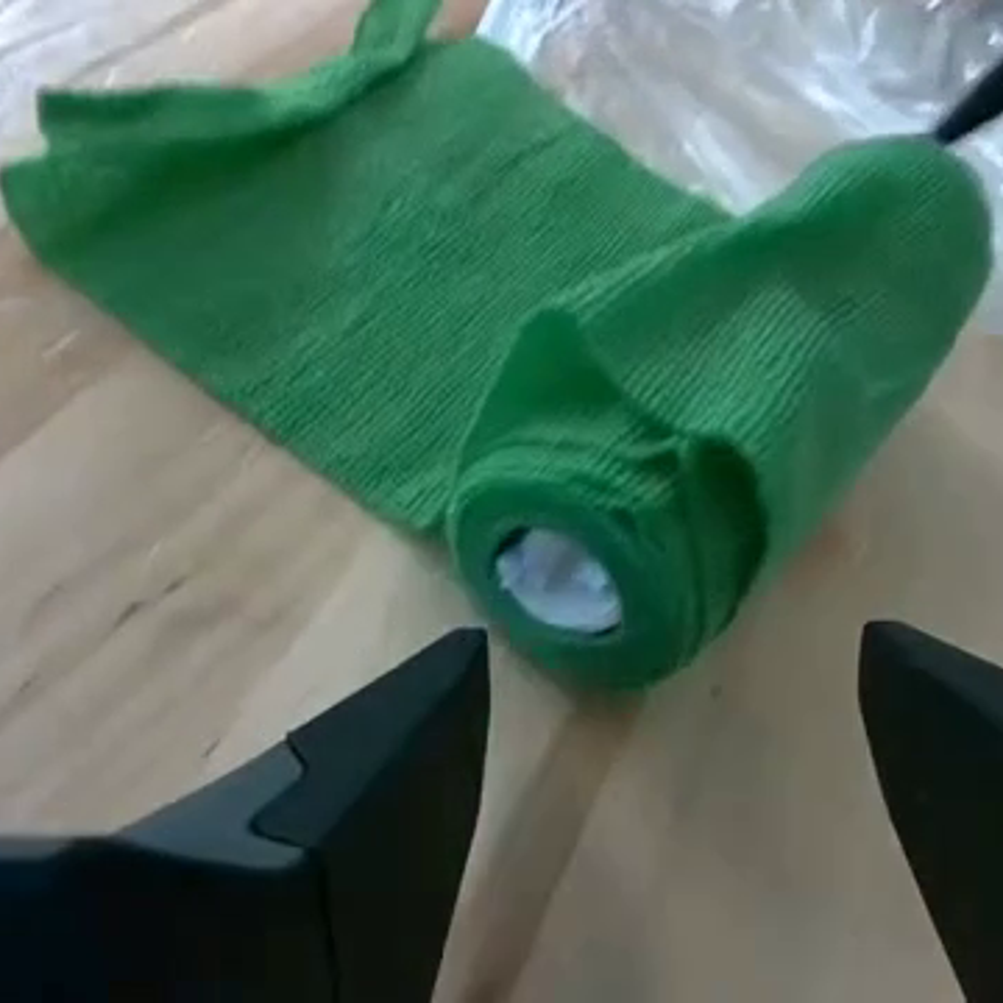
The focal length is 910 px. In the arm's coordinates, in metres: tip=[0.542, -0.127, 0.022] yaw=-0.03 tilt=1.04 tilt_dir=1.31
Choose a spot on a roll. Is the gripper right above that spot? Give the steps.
Roll: pixel (731, 444)
Where the gripper would land: (666, 665)
Error right in the image ≈ -0.002 m
Error up in the image ≈ 0.017 m
Image right, in the arm's axes = (cos(yaw), sin(yaw)) = (cos(-0.03), sin(-0.03)) = (1.000, -0.030)
Image up, in the arm's axes = (-sin(yaw), cos(yaw)) = (0.030, 1.000)
Move = error right · image right + error up · image up = -0.002 · (1.000, -0.030) + 0.017 · (0.030, 1.000) = (-0.001, 0.017) m
Target = tip + move = (0.542, -0.127) + (-0.001, 0.017) = (0.541, -0.110) m
Distance to move = √((-0.001)² + 0.017²) = 0.017 m
Lined up (within 0.02 m)? 0.017 < 0.02, so yes
